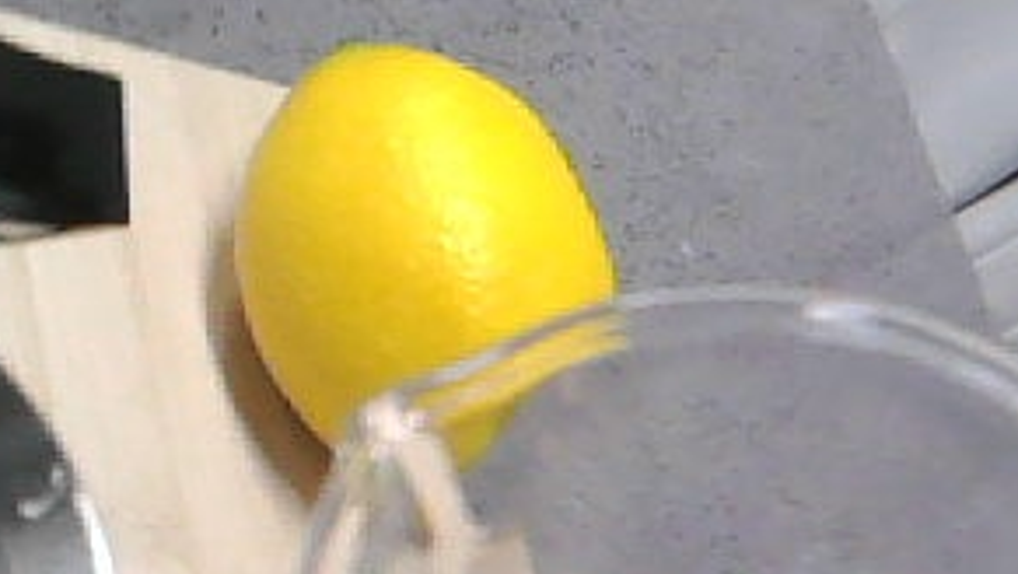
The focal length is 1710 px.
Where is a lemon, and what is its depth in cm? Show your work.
Location: (414, 225)
Endpoints: (243, 293), (550, 132)
Apparent size = √((550 - 243)² + (293 - 132)²) = 347 px
True size ≈ 6.2 cm
Depth = focal length · true size / apparent size = 1710 · 6.2 / 347 = 30.6 cm
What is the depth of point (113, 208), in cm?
19.8
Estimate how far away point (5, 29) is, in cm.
33.2
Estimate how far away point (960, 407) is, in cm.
10.8
